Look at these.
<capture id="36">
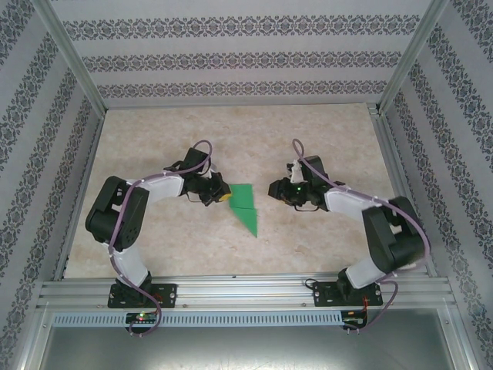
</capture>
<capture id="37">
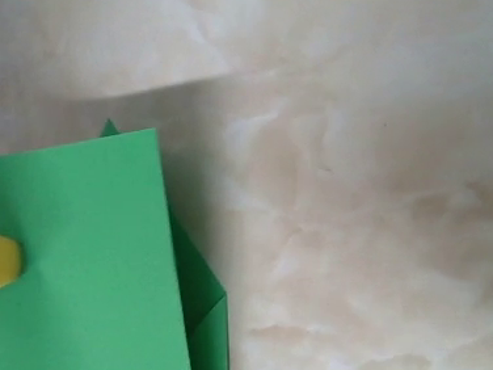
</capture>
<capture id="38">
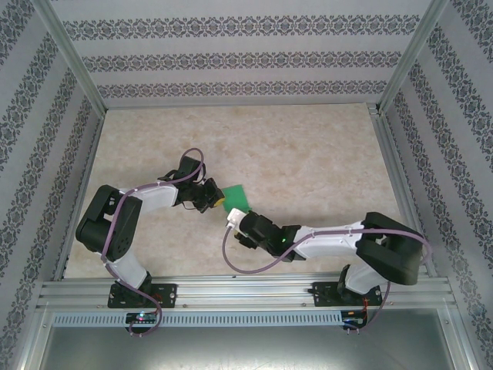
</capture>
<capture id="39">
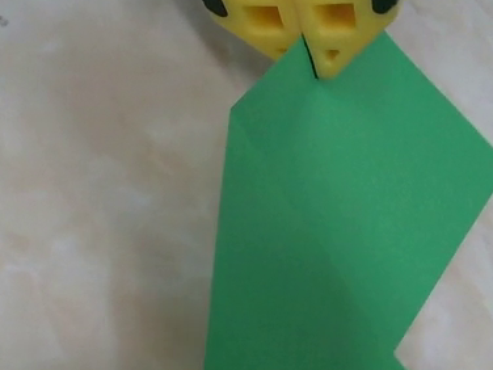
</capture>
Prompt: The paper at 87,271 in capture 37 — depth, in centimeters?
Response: 17.8 centimetres

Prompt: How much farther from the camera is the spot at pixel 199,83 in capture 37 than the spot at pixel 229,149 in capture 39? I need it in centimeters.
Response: 5.8 centimetres

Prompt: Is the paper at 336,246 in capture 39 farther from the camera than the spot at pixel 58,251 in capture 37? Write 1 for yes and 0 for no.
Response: 0

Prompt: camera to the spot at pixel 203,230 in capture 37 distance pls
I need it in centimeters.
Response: 17.9 centimetres

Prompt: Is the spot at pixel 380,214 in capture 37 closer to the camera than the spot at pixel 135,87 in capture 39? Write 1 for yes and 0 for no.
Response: 1

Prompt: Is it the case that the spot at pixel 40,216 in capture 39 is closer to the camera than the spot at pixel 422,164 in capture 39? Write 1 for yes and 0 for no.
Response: 1

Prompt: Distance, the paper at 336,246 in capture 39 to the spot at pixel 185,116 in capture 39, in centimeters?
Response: 6.5 centimetres

